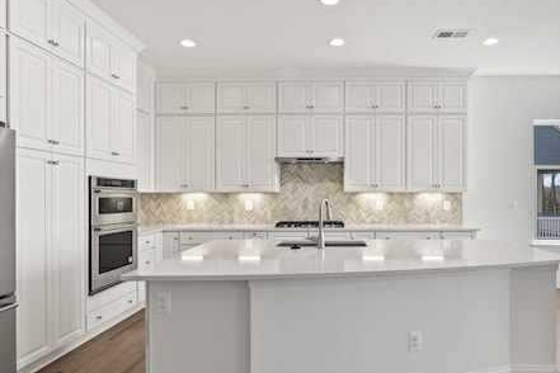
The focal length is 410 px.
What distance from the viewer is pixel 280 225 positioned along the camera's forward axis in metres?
5.34

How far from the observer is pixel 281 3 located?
340 centimetres

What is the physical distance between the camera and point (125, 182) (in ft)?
14.0

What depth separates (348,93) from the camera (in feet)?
17.3

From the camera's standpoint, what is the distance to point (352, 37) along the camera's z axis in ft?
13.4

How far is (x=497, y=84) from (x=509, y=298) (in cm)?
383

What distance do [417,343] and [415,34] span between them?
2.93 metres

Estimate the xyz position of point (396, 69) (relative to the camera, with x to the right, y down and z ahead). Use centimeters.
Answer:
(146, -146, 503)

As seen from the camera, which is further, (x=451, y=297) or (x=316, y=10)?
(x=316, y=10)

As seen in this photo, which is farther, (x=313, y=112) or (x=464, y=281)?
(x=313, y=112)

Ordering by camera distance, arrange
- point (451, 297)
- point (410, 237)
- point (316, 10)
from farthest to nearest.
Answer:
1. point (410, 237)
2. point (316, 10)
3. point (451, 297)

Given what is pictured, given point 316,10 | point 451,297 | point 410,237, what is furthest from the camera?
point 410,237

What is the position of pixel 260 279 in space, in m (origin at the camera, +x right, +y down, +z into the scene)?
(-0.09, 0.50, 2.24)

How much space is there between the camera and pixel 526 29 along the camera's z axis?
12.2 ft

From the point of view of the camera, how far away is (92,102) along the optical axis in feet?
12.3

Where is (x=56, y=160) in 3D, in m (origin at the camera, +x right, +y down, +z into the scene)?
(-1.64, -0.19, 3.29)

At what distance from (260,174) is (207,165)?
2.33ft

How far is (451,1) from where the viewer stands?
10.6 feet

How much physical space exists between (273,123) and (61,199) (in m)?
2.74

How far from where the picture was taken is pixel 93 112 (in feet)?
12.4

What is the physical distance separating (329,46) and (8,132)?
295cm

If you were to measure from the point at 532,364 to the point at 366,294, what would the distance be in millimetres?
1312

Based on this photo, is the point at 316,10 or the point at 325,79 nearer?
the point at 316,10
